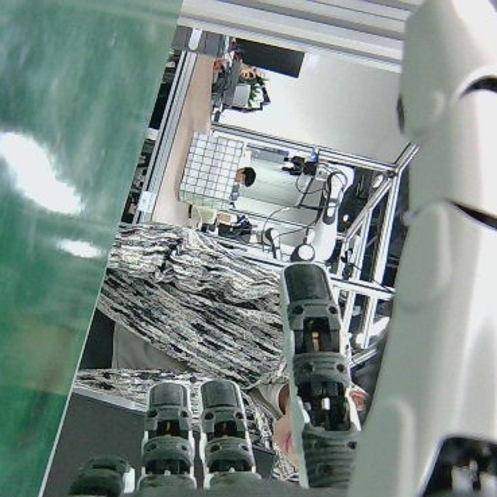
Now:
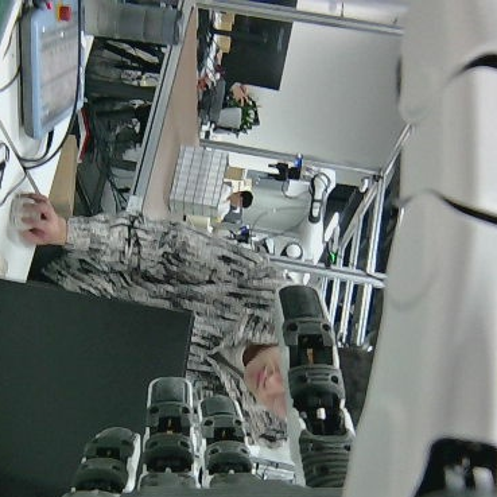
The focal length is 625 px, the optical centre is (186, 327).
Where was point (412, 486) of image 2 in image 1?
on the gripper
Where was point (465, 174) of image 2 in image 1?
moved
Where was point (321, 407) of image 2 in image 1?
moved
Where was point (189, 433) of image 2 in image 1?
moved
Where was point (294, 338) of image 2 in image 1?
moved
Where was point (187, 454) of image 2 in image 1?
moved
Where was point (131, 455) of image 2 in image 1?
moved
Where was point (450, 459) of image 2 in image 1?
on the gripper
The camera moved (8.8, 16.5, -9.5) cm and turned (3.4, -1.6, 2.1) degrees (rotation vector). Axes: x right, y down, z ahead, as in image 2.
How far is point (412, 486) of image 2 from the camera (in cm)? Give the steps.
Same point in image 1: it moves with the camera, so can't triangulate
Depth by eye ≈ 7.3 cm
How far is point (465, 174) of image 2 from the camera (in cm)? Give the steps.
Same point in image 1: it moved, so can't triangulate
Depth by eye ≈ 7.7 cm
